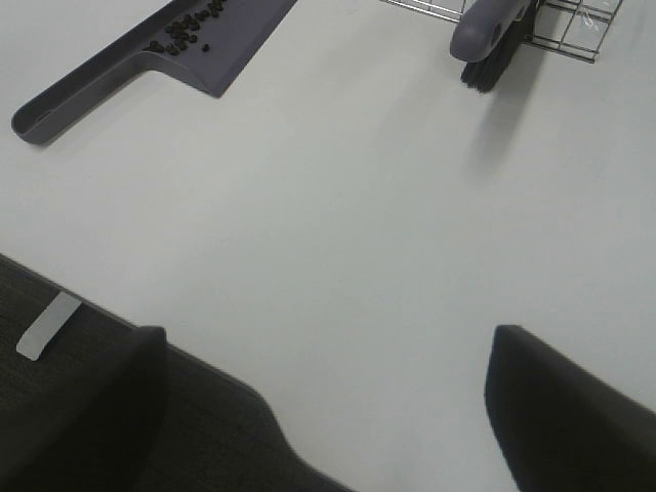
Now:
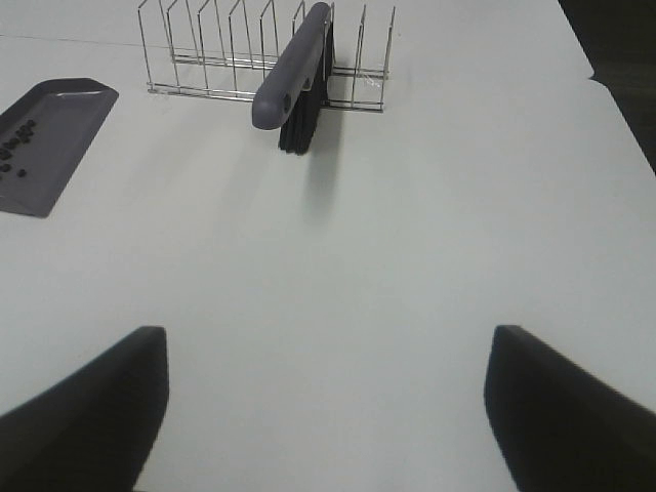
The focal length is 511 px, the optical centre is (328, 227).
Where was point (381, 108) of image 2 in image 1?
[594, 57]
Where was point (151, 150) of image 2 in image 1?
[328, 51]
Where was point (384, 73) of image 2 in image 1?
[612, 16]
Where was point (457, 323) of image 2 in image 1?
[614, 332]
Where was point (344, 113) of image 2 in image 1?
[547, 54]
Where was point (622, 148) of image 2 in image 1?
out of view
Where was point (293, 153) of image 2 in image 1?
[475, 88]
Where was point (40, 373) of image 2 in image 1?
[187, 247]
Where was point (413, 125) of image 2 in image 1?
[627, 87]
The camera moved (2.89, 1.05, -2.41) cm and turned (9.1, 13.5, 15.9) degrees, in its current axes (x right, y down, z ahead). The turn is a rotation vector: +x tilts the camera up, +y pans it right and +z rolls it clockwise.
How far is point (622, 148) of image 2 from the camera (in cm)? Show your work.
Same point in image 1: out of view, so can't triangulate
Depth ≈ 59.3 cm
